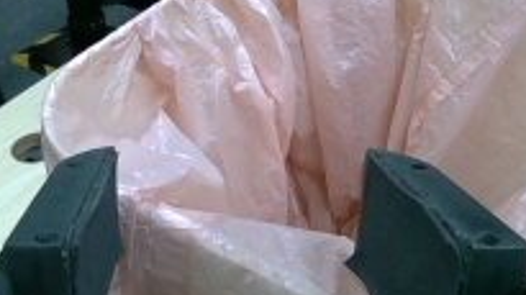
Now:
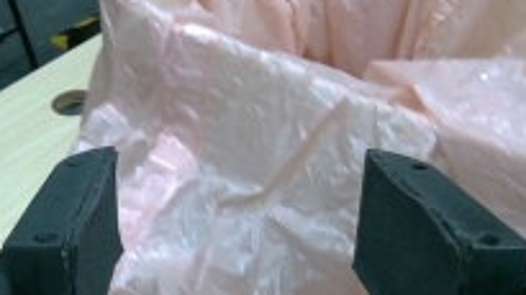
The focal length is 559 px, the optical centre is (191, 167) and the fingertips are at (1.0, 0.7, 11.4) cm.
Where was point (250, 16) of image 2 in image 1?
[227, 117]
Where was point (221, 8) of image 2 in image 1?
[193, 115]
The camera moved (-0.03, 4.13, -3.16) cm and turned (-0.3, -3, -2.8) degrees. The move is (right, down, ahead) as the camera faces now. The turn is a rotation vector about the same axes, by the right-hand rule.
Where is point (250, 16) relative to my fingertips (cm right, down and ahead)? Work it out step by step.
In image 1: (227, 117)
Lens distortion: small
With the camera's turn undone = (227, 117) rotated by (0.3, 3, 2.8) degrees = (259, 116)
Disparity in y = 116 − 16 = 100 px
Pixels from centre = 116 − 167 = -51 px
Depth = (focal length × move down − pixels from centre × move ahead) / disparity = (559 × 4.13 − (-51) × (-3.16)) / 100 = (2308.67 − 161.16) / 100 = 2147.51 / 100 = 21.5 cm
Right of the camera = (x − centre x) × depth / focal length = (250 − 191) × 21.5 / 559 = 2.3 cm
Down from the camera = (y − centre y) × depth / focal length = (16 − 167) × 21.5 / 559 = -5.8 cm
Offset = (right, down, depth) − fingertips = (2.3, -5.8, 21.5) − (1.0, 0.7, 11.4) = (1.3, -6.5, 10.1) cm
Between the fingers? no
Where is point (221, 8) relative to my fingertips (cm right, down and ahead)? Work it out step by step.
In image 1: (193, 115)
Lens distortion: small
With the camera's turn undone = (193, 115) rotated by (0.3, 3, 2.8) degrees = (225, 113)
Disparity in y = 113 − 8 = 105 px
Pixels from centre = 113 − 167 = -54 px
Depth = (focal length × move down − pixels from centre × move ahead) / disparity = (559 × 4.13 − (-54) × (-3.16)) / 105 = (2308.67 − 170.64) / 105 = 2138.03 / 105 = 20.4 cm
Right of the camera = (x − centre x) × depth / focal length = (221 − 191) × 20.4 / 559 = 1.1 cm
Down from the camera = (y − centre y) × depth / focal length = (8 − 167) × 20.4 / 559 = -5.8 cm
Offset = (right, down, depth) − fingertips = (1.1, -5.8, 20.4) − (1.0, 0.7, 11.4) = (0.1, -6.5, 9.0) cm
Between the fingers? no
